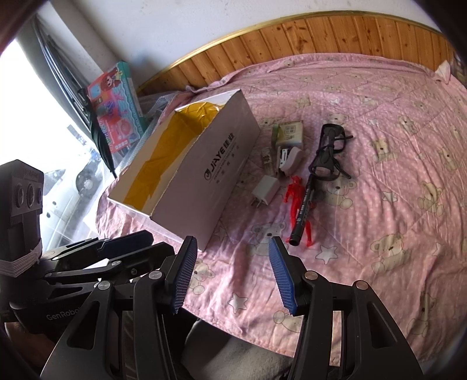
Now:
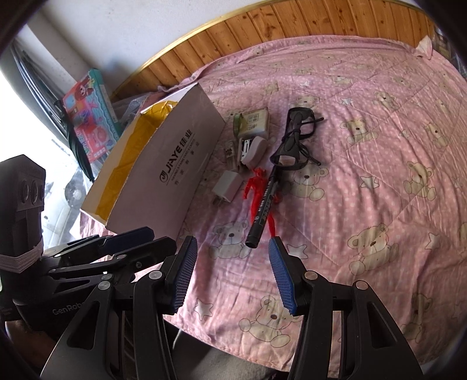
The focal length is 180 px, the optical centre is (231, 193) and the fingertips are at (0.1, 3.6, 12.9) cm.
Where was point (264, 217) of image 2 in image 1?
[304, 220]
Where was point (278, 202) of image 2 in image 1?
[312, 208]
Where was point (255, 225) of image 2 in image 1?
[298, 225]
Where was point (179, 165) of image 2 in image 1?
[221, 165]
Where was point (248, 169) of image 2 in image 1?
[285, 176]
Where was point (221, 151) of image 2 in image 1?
[257, 157]
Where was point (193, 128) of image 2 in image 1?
[235, 132]
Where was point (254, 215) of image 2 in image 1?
[294, 218]
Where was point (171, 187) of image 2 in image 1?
[213, 185]
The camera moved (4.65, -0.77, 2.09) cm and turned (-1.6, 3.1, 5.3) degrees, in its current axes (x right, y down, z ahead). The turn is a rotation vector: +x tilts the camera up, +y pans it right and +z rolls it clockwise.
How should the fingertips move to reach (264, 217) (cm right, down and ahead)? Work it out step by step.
Match in image 1: (304, 220)
Lens distortion: too large to triangulate
Depth by eye ≈ 19.4 cm
Right of the camera = (x − centre x) × depth / focal length = (264 − 231) × 19.4 / 180 = 3.6 cm
Down from the camera = (y − centre y) × depth / focal length = (217 − 193) × 19.4 / 180 = 2.6 cm
Offset = (right, down, depth) − fingertips = (3.6, 2.6, 19.4) − (0.1, 3.6, 12.9) = (3.5, -1.0, 6.5) cm
Would the fingertips close on that exact spot? no
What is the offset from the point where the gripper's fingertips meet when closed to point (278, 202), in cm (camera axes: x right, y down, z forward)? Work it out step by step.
Match in image 1: (312, 208)
Lens distortion: too large to triangulate
Depth by eye ≈ 23.3 cm
Right of the camera = (x − centre x) × depth / focal length = (278 − 231) × 23.3 / 180 = 6.1 cm
Down from the camera = (y − centre y) × depth / focal length = (202 − 193) × 23.3 / 180 = 1.2 cm
Offset = (right, down, depth) − fingertips = (6.1, 1.2, 23.3) − (0.1, 3.6, 12.9) = (6.0, -2.4, 10.4) cm
Would the fingertips close on that exact spot? no
